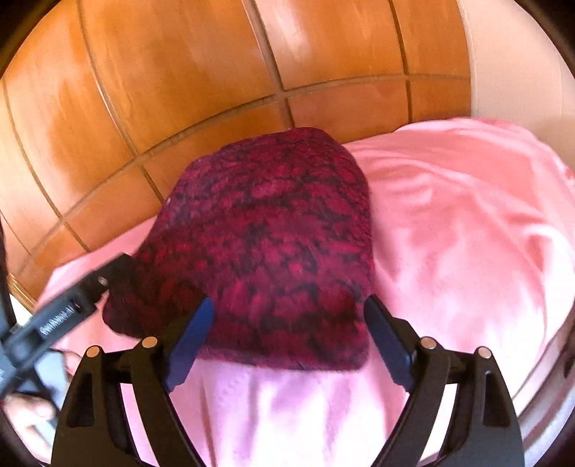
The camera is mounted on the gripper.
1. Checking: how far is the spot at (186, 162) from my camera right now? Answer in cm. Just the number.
50.6
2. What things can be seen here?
A dark maroon piece of folded fabric, a pink sheet, a brown padded panel, and black gripper parts.
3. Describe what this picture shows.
A dark maroon piece of fabric lies folded on a pink sheet in front of a shiny brown padded panel, with the black fingers of a gripper reaching in from the bottom.
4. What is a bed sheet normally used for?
Covering a mattress
